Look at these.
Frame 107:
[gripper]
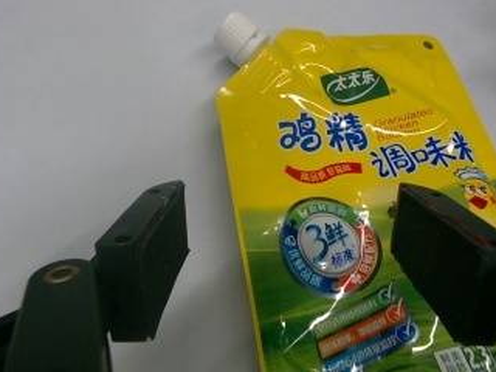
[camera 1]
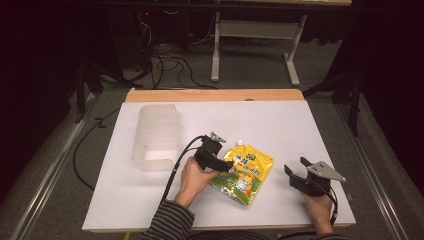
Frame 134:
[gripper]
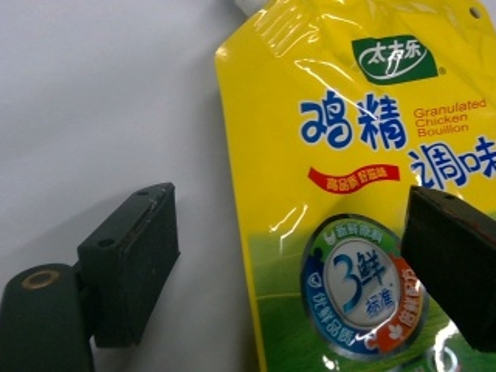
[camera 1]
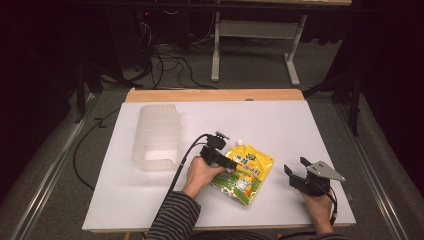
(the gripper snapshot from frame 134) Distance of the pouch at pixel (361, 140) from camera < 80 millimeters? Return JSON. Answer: {"result": false}
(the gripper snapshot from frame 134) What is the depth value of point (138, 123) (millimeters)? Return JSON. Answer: {"result_mm": 111}
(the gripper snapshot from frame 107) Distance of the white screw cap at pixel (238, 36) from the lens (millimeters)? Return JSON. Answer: {"result_mm": 164}
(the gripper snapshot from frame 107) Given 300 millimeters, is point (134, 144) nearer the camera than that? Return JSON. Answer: {"result": true}
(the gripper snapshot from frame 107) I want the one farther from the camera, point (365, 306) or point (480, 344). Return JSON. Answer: {"result": "point (365, 306)"}
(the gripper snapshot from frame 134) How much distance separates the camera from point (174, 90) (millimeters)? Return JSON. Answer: {"result_mm": 117}
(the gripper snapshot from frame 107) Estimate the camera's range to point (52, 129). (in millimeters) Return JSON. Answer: {"result_mm": 156}
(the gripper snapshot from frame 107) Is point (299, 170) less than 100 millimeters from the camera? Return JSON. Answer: {"result": false}
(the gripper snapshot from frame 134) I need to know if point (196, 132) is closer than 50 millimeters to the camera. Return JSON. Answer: {"result": false}
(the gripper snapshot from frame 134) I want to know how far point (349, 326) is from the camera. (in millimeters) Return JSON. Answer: {"result_mm": 96}
